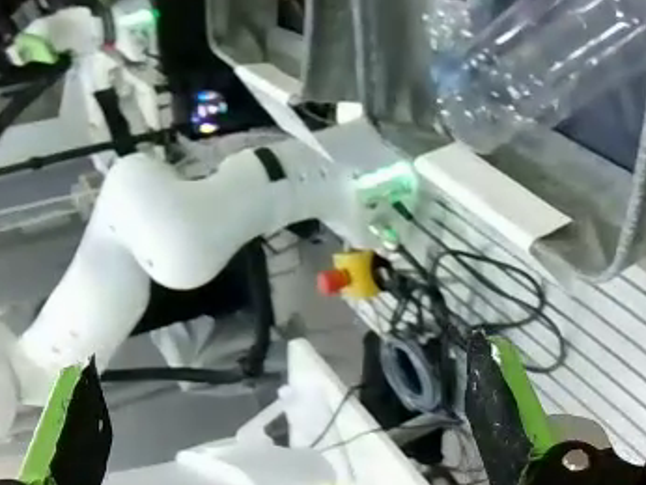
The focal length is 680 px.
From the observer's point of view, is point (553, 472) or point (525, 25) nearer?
point (553, 472)

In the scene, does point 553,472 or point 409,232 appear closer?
point 553,472

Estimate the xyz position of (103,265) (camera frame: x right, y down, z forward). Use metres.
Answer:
(-0.259, 0.029, 0.774)

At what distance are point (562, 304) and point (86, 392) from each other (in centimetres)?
64.5

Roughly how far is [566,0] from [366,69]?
171 millimetres

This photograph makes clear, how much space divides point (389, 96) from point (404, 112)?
0.067 feet

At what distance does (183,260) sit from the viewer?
2.510 feet

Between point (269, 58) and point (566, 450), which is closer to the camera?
point (566, 450)

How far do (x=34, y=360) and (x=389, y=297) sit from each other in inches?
20.32

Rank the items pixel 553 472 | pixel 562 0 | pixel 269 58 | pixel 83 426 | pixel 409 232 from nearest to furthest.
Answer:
1. pixel 553 472
2. pixel 83 426
3. pixel 562 0
4. pixel 269 58
5. pixel 409 232

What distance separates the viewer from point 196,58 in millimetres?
1887

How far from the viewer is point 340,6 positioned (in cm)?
53.4

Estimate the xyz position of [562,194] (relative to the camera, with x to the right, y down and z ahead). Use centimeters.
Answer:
(16.4, -3.1, 44.4)

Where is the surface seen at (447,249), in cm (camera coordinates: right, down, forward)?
(15.8, 0.9, 85.2)

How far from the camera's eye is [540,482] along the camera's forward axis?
9.7 centimetres

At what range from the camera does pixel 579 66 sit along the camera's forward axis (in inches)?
16.82

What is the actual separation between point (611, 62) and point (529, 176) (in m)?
0.102

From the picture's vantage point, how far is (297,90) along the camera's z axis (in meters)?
0.625

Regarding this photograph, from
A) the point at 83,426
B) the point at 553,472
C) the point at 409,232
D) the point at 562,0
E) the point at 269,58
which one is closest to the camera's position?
the point at 553,472

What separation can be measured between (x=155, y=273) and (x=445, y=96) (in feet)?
1.361

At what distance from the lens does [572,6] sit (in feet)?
1.371

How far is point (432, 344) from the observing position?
0.937m

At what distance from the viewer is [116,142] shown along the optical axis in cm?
177.1
